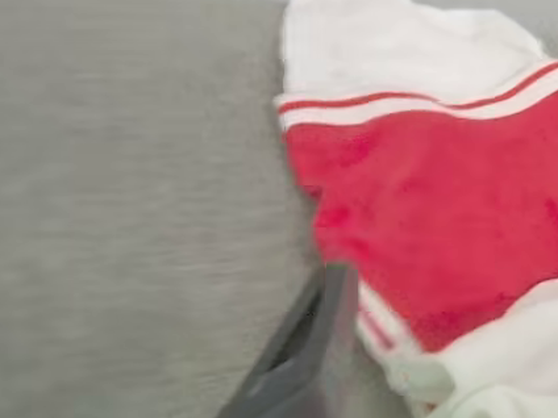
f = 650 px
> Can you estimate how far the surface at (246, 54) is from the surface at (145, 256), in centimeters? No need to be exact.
As the crow flies, the surface at (145, 256) to the surface at (246, 54) is 12 cm.
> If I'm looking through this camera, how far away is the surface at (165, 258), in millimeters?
From where the picture was taken, the surface at (165, 258) is about 237 mm away.
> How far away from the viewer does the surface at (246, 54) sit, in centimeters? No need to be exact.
From the lens, the surface at (246, 54) is about 31 cm away.
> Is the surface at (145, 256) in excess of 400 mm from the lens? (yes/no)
no
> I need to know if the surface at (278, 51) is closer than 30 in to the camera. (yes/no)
yes
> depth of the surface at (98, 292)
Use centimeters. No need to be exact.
The depth of the surface at (98, 292) is 23 cm.
